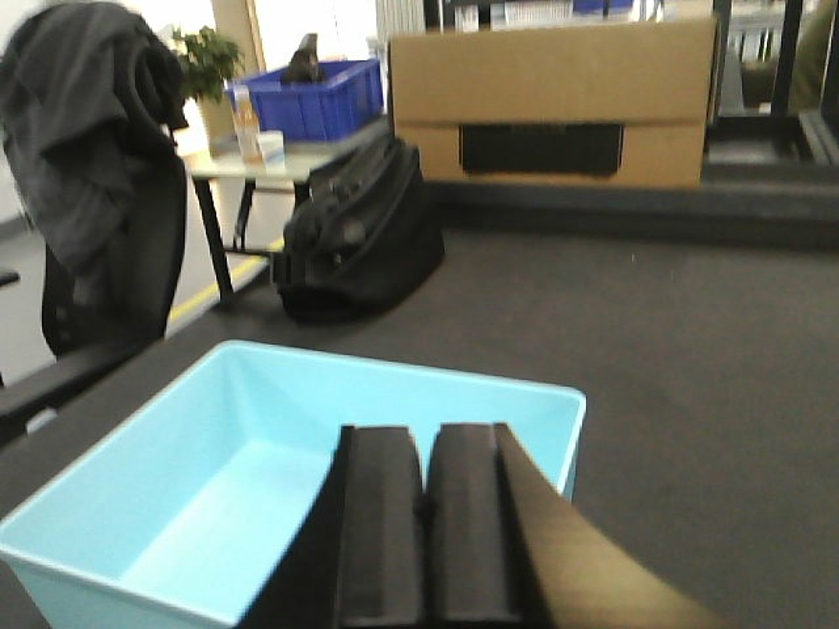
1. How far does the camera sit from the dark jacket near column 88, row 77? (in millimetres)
The distance from the camera to the dark jacket near column 88, row 77 is 1078 millimetres.
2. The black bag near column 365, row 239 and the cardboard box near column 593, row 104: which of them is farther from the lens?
Measured from the camera, the farther of the black bag near column 365, row 239 and the cardboard box near column 593, row 104 is the cardboard box.
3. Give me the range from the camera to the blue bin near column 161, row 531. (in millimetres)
In camera coordinates, the blue bin near column 161, row 531 has a depth of 513 millimetres.
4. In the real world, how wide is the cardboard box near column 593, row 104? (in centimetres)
The breadth of the cardboard box near column 593, row 104 is about 22.3 centimetres.
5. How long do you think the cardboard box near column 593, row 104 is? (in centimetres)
At full length, the cardboard box near column 593, row 104 measures close to 47.2 centimetres.
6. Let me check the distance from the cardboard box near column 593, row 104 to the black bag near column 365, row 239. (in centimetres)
The cardboard box near column 593, row 104 and the black bag near column 365, row 239 sit about 40.9 centimetres from each other.
